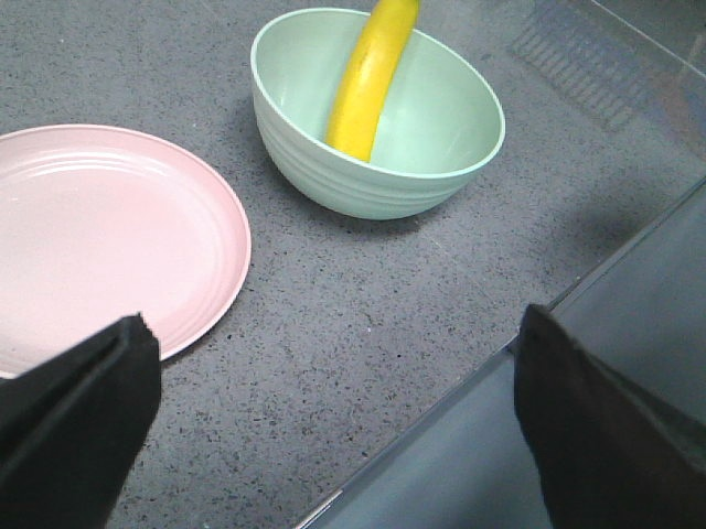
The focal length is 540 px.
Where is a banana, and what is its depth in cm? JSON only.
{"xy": [371, 66], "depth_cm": 44.2}
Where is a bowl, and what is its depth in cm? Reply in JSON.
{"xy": [442, 120], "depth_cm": 47.4}
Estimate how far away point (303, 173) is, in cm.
36.7
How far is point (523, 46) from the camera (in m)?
0.739
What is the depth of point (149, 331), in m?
0.096
